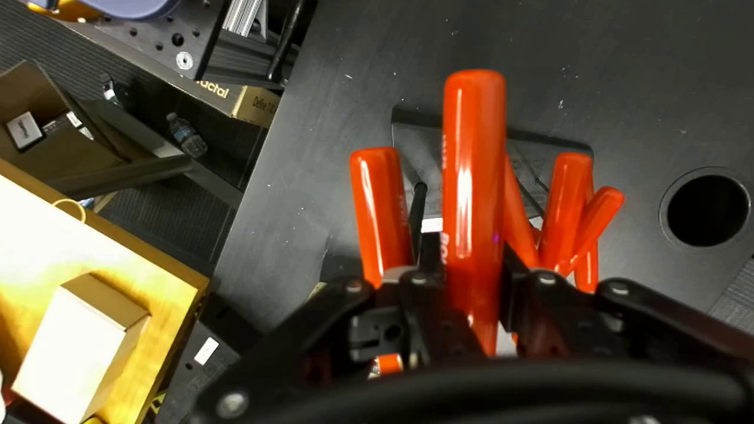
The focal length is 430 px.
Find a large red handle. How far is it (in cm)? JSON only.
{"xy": [475, 87], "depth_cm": 13.2}
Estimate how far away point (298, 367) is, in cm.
9.1
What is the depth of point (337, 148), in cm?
46.8
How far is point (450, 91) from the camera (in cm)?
13.6
